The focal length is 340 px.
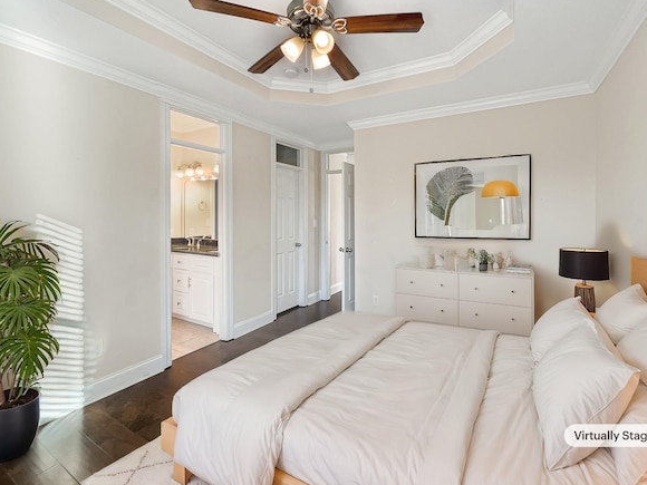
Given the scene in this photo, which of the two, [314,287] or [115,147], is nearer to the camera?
[115,147]

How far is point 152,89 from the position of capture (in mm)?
2945

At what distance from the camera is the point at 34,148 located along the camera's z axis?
7.57ft

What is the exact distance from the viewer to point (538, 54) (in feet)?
7.80

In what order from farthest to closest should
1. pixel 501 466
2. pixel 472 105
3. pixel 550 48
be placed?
pixel 472 105, pixel 550 48, pixel 501 466

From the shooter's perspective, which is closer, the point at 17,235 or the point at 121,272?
the point at 17,235

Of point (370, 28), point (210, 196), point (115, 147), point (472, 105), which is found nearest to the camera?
point (370, 28)

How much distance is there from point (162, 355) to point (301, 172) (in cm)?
306

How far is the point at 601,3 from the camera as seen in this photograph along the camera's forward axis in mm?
1825

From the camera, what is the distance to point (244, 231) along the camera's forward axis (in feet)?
13.1

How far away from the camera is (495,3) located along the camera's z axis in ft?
6.87

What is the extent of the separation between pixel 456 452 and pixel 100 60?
3.27 m

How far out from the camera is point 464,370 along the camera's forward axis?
64.5 inches

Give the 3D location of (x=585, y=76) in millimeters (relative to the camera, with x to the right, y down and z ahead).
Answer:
(2185, -1387, 2720)

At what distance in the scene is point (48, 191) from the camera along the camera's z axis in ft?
7.82

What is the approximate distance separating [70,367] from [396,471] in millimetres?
2479

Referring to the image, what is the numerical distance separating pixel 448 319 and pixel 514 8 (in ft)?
8.13

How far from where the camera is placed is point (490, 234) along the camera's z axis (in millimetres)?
3342

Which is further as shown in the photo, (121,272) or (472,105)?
(472,105)

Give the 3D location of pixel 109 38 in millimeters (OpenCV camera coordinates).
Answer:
(-1392, -1334, 2250)

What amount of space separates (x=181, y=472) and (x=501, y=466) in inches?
59.7

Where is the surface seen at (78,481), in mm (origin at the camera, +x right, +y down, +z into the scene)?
(-1287, 1258, 1817)

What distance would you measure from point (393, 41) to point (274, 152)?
2.21m
